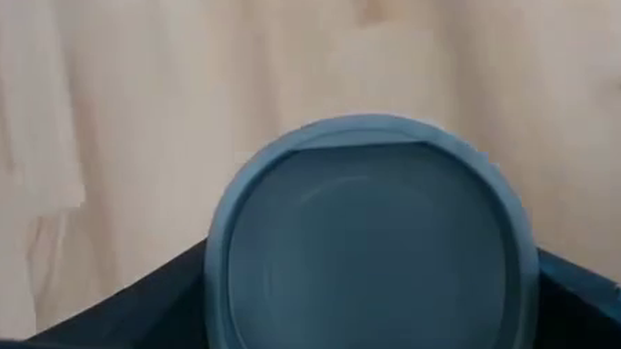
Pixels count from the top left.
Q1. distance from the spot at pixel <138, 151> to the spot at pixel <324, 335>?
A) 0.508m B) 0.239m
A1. B

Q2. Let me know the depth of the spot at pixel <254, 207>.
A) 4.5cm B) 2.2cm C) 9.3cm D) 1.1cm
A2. C

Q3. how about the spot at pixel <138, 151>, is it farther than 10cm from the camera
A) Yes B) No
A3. A

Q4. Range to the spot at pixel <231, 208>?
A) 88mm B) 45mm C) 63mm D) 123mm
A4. A

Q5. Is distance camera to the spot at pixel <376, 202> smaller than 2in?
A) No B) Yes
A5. A

